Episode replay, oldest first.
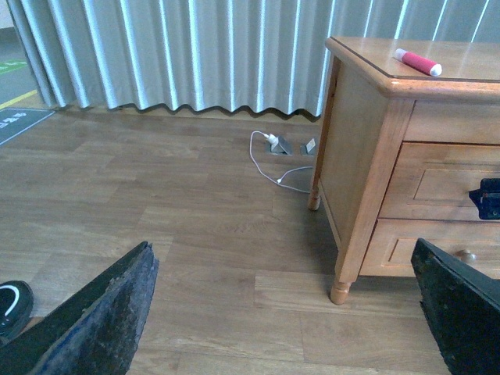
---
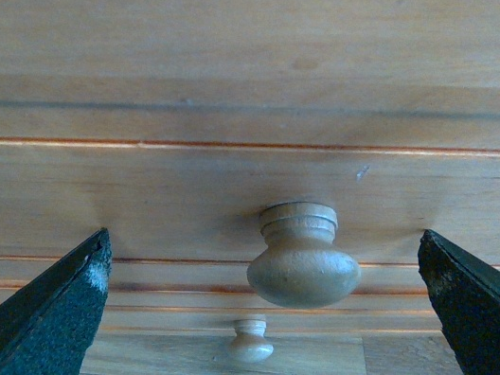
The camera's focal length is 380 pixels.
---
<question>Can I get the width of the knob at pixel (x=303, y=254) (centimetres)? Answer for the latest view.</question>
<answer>1.9 cm.</answer>
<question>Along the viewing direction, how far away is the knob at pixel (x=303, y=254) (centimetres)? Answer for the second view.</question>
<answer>7.7 cm.</answer>
